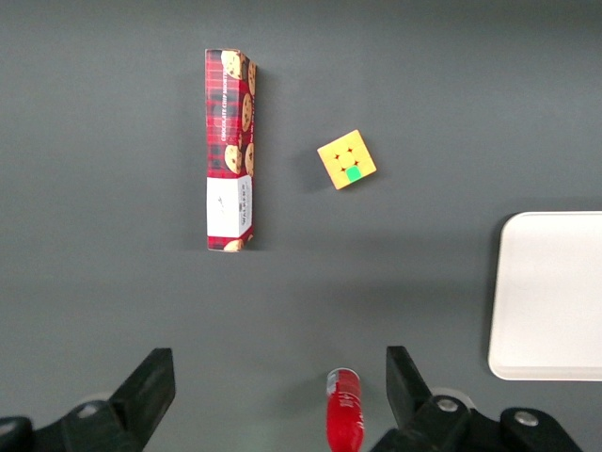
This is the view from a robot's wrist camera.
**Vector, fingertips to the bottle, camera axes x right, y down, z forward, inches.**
(2.7, 6.9, 13.8)

